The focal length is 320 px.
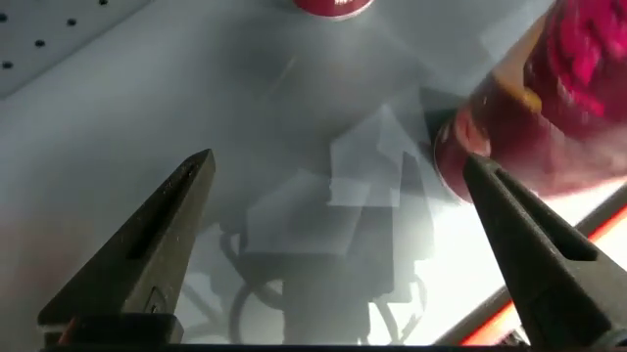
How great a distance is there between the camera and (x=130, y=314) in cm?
6.5

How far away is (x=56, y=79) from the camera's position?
21.3 cm

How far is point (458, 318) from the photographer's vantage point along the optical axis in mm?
164

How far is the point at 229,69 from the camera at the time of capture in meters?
0.206

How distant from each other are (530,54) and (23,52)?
0.273m

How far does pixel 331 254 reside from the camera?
17.5 cm

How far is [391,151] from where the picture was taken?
7.35 inches

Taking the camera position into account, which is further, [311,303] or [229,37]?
[229,37]

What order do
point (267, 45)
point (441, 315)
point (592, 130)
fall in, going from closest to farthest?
point (592, 130), point (441, 315), point (267, 45)

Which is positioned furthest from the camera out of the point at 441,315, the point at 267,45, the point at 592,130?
the point at 267,45

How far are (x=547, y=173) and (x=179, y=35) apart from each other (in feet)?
0.734

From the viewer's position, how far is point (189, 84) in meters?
0.205

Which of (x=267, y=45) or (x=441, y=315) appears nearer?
(x=441, y=315)

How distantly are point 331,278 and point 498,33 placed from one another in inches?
7.50

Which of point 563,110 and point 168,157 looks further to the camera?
point 168,157

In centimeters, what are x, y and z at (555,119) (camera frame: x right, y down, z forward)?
(7.3, -1.8, 9.5)

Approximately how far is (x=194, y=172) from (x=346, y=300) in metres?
0.107

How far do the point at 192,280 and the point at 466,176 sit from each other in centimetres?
14.9

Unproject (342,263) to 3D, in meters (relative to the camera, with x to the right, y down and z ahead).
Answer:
(0.016, 0.045, 0.174)

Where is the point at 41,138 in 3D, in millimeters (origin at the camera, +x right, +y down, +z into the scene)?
(-175, -28, 204)

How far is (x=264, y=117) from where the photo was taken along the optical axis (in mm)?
197

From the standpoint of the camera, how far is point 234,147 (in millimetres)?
193

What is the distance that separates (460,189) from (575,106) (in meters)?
0.087
